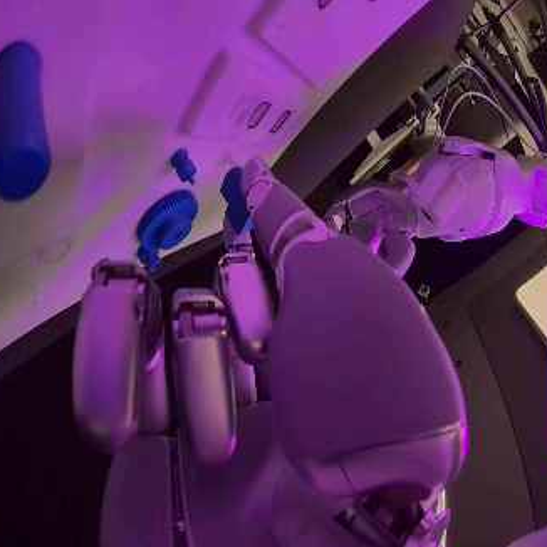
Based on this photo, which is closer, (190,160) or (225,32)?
(225,32)

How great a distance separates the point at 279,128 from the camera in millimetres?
199

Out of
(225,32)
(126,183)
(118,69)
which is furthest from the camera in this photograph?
(126,183)

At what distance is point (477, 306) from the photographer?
1.84 metres

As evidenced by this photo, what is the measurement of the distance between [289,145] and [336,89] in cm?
8.2

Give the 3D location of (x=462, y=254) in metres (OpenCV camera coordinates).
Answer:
(2.490, -0.192, 2.335)

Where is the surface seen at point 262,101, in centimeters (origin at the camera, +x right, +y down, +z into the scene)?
(-1.0, -10.2, 15.0)

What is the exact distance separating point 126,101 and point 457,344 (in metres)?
2.67

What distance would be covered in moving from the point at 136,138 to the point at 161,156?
2.9cm

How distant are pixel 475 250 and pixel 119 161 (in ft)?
11.19

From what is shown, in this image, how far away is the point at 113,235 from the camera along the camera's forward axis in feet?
0.52

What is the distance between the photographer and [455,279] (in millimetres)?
2482

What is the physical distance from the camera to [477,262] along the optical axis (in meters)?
2.21

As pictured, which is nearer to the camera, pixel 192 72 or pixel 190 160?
pixel 192 72

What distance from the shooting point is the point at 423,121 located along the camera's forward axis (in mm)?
1010

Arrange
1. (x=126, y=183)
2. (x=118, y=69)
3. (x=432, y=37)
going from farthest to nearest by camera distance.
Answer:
(x=432, y=37)
(x=126, y=183)
(x=118, y=69)

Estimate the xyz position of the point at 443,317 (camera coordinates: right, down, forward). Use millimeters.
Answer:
(2072, 455, 2258)

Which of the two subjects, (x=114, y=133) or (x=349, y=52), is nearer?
(x=114, y=133)

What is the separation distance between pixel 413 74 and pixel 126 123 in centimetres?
47.6

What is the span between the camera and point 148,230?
17.6 cm

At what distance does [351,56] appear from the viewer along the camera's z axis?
0.542ft

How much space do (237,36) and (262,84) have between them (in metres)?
0.04

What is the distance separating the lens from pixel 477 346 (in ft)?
5.04
